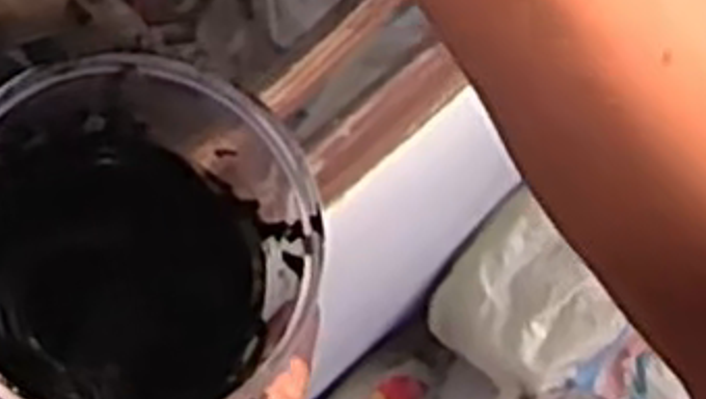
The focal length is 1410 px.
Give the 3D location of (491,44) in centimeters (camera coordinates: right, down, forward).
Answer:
(3.1, -3.4, 31.6)

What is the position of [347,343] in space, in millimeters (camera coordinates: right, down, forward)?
(-6, 175, 1696)

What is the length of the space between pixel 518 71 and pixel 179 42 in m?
0.848

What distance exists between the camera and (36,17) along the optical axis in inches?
41.16

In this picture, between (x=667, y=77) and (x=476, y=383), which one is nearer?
(x=667, y=77)

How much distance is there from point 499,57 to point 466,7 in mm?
18

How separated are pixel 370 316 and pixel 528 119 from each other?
1.376 m

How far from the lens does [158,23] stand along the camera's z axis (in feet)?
3.767

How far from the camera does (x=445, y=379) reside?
1.747 meters

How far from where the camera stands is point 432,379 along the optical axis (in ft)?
5.712

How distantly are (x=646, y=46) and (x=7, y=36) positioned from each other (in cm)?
77.6

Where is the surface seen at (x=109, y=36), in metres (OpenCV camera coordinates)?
(-0.196, -0.131, 1.133)

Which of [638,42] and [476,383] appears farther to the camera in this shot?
[476,383]

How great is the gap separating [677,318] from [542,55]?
0.095m

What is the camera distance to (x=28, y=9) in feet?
3.401

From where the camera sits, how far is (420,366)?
173.3cm

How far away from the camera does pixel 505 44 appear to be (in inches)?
12.40

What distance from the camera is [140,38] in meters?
1.147

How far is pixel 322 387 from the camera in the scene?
1.703 m
